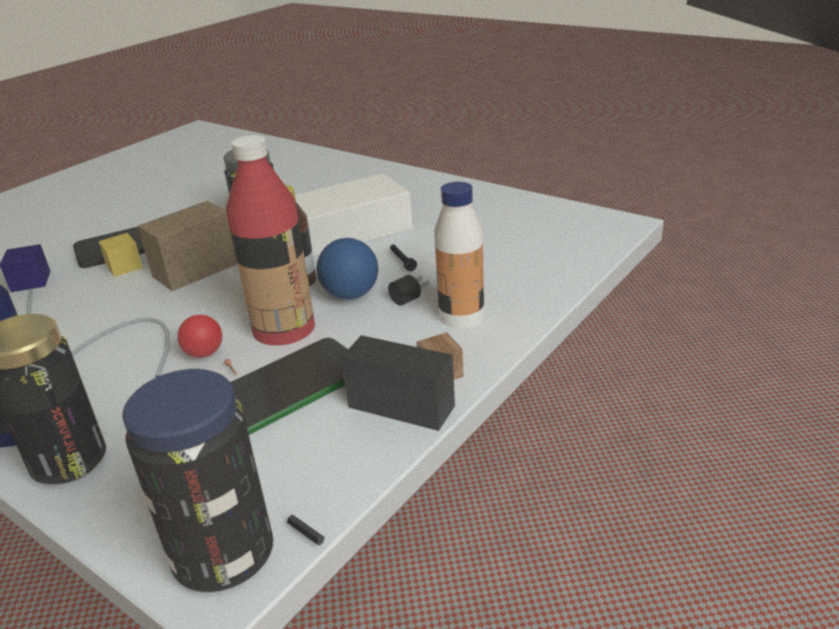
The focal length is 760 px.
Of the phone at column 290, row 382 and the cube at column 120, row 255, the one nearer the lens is the phone.
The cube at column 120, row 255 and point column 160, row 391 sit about 484mm from each other.
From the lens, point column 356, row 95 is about 3974mm away.
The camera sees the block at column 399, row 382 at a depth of 625mm.
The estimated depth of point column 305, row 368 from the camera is 710mm.
